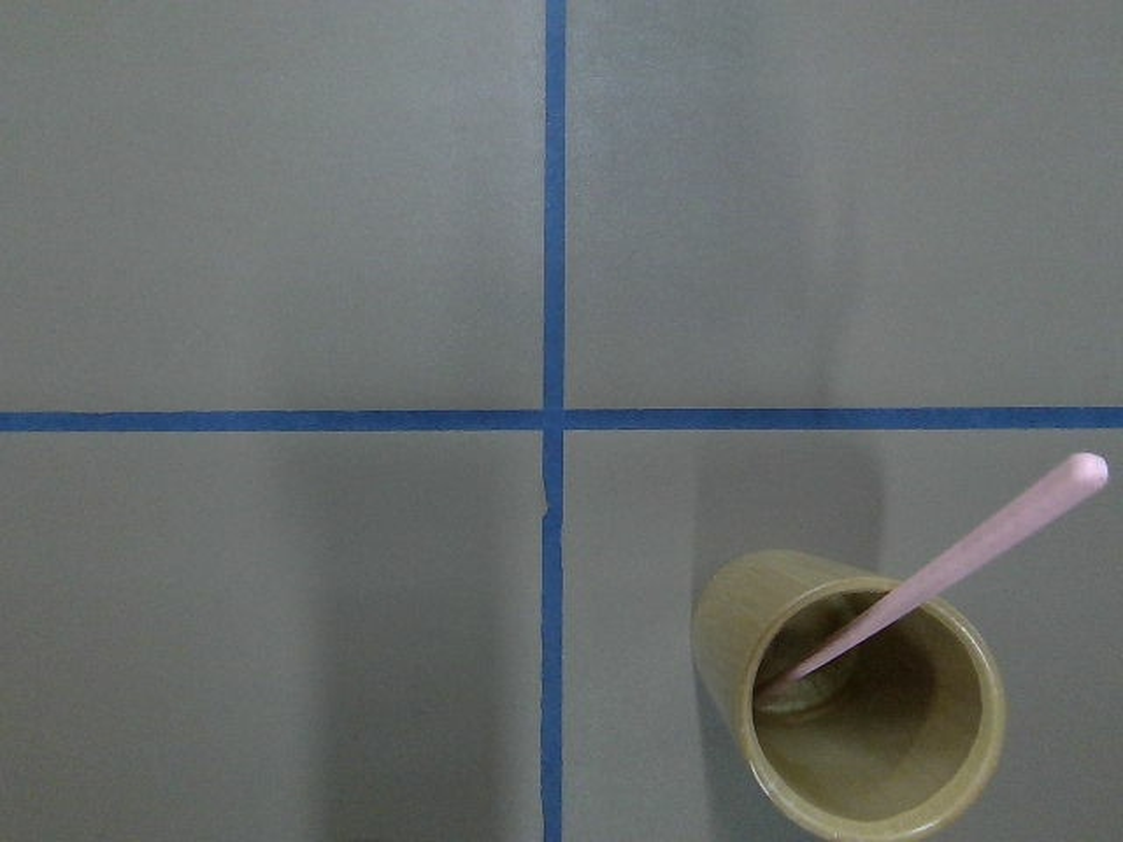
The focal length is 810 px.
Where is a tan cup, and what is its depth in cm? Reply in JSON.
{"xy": [860, 737], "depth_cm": 31.9}
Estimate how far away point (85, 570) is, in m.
0.397
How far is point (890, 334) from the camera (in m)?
0.386
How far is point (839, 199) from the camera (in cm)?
39.1
